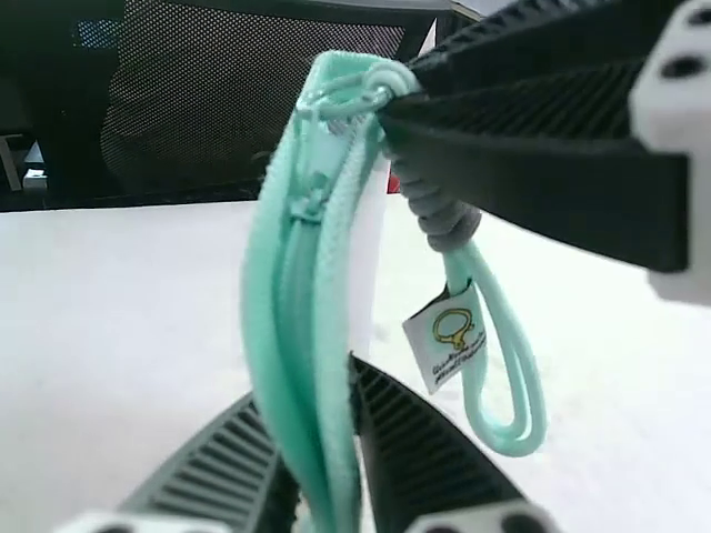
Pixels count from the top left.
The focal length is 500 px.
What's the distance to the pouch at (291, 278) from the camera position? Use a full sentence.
The pouch at (291, 278) lies at roughly 10.0 cm from the camera.
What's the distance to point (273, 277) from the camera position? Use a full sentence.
Point (273, 277) lies at roughly 9.9 cm from the camera.
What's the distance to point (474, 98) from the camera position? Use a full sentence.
Point (474, 98) lies at roughly 9.5 cm from the camera.
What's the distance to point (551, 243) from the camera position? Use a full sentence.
Point (551, 243) lies at roughly 50.0 cm from the camera.
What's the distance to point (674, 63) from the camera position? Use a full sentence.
Point (674, 63) lies at roughly 6.1 cm from the camera.
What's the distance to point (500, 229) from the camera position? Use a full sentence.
Point (500, 229) lies at roughly 50.6 cm from the camera.
